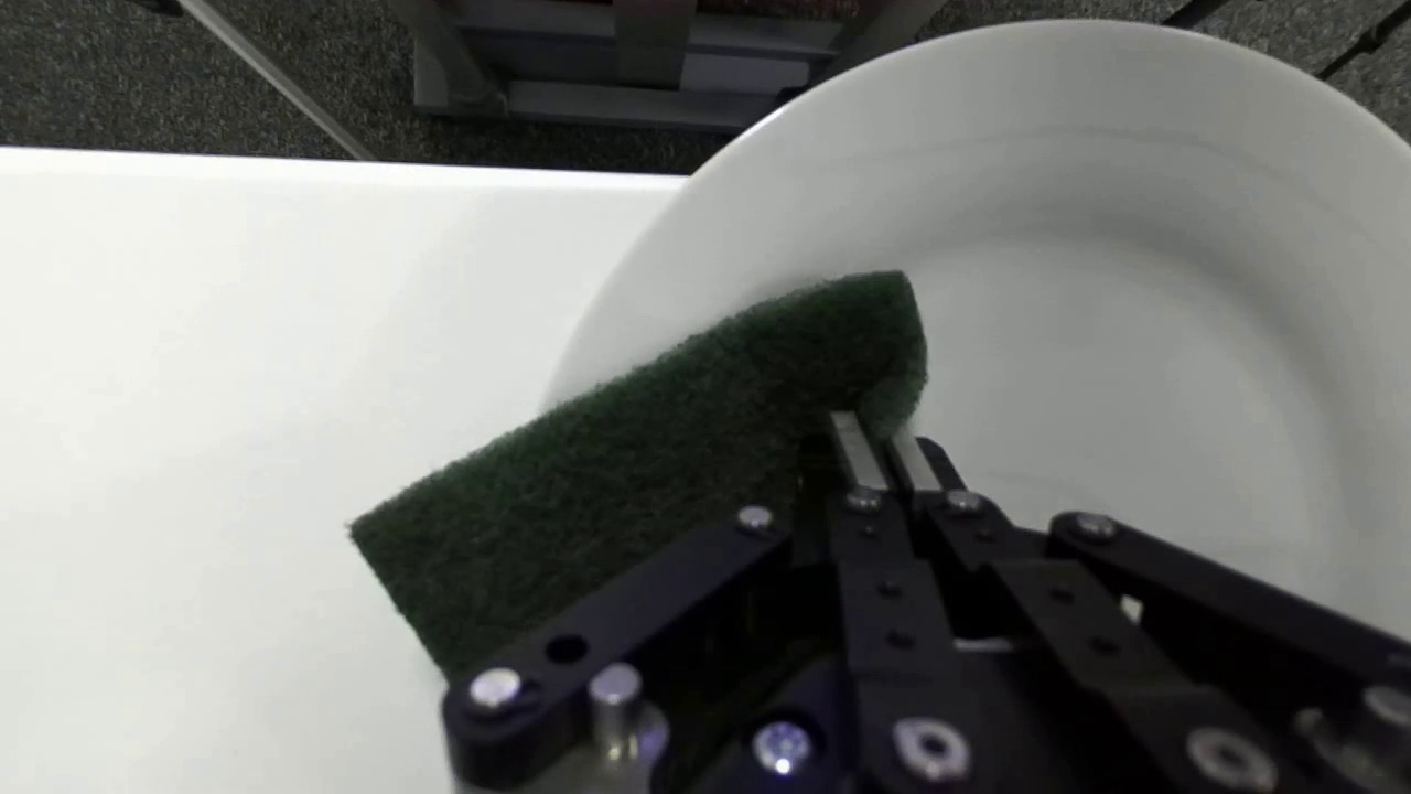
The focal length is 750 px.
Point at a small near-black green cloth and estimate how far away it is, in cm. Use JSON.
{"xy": [502, 538], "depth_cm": 16.1}
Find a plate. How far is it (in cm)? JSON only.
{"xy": [1129, 196], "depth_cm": 17.2}
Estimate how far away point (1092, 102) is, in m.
0.162
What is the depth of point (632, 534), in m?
0.167
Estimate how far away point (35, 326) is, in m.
0.165
